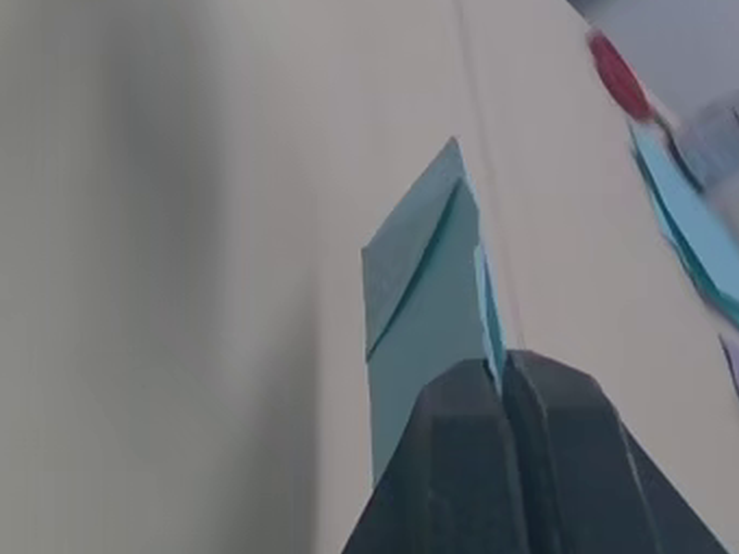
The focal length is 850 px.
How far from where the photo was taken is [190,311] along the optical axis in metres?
0.208

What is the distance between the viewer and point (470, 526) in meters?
0.064

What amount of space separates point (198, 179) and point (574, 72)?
18.83 inches

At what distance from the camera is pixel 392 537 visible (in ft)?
0.218

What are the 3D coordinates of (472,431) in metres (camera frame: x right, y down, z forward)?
(0.009, 0.013, 0.073)

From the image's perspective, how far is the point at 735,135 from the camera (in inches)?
27.73

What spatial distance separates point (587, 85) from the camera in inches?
25.79

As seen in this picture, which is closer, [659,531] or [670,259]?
[659,531]

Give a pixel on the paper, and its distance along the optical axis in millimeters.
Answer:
(424, 285), 139 millimeters

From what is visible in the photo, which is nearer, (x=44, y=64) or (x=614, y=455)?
(x=614, y=455)

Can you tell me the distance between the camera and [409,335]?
13.7cm

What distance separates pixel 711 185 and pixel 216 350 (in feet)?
2.066

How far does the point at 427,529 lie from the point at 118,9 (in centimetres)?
21.7

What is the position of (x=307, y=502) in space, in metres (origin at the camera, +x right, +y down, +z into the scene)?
(-0.014, 0.054, 0.203)

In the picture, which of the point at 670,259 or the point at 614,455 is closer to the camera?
the point at 614,455

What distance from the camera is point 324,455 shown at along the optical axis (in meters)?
0.216

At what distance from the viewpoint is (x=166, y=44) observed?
0.255 metres

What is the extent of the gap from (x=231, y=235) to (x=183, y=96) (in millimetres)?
46
